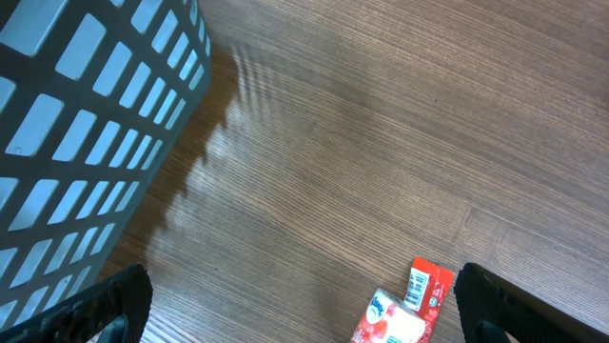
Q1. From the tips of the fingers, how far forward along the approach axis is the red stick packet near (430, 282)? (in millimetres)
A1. 129

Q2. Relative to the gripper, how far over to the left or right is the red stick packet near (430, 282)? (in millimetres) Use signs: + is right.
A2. 110

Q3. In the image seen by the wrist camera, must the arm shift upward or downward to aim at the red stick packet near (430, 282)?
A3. down

